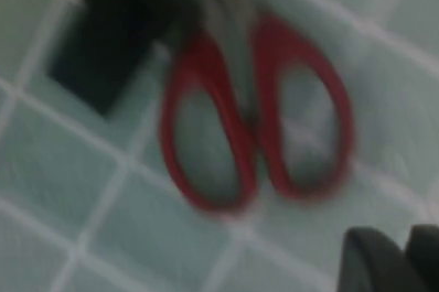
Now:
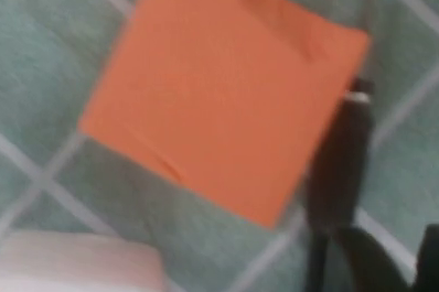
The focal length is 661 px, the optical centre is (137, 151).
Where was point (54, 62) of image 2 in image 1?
out of view
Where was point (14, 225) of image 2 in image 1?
out of view
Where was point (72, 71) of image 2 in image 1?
out of view
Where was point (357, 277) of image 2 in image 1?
on the gripper
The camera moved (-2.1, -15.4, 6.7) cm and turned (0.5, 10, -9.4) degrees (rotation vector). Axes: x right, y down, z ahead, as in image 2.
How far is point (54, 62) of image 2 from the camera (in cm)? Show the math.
Same point in image 1: out of view, so can't triangulate
Depth ≈ 14.0 cm
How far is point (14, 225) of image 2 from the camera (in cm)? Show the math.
Same point in image 1: out of view, so can't triangulate
Depth ≈ 14.6 cm
